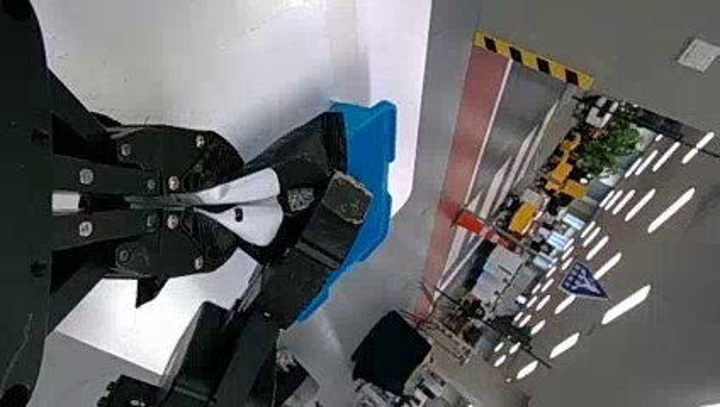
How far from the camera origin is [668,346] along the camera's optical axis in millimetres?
4059

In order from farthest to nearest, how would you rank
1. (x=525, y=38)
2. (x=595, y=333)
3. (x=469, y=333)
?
(x=469, y=333), (x=595, y=333), (x=525, y=38)

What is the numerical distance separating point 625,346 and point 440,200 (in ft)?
10.72

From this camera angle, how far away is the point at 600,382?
4704mm

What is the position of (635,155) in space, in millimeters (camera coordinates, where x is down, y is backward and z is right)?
(-1107, -8548, 6469)

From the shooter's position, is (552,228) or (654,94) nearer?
(654,94)

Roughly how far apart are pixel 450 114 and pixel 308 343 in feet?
7.52

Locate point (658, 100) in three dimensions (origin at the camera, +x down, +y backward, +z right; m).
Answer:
(-0.556, -1.990, 1.627)

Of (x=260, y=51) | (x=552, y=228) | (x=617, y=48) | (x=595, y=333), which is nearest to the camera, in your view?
(x=260, y=51)

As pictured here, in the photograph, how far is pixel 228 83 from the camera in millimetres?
345

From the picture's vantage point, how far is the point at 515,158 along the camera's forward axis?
5.81 metres

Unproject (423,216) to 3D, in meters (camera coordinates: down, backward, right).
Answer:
(0.144, -3.751, 0.644)

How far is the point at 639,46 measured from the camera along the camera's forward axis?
1.90 metres

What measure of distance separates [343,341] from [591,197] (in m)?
7.59

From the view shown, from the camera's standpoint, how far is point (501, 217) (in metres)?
7.75

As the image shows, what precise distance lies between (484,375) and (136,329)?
7142 mm

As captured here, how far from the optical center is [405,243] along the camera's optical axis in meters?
3.77

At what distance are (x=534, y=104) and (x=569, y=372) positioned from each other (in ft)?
13.13

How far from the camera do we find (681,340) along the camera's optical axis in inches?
155.51

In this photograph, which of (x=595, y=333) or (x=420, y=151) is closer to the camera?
(x=420, y=151)

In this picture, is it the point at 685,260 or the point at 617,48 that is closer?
the point at 617,48

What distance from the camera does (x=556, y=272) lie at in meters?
7.72

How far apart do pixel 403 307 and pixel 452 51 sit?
3.96 m
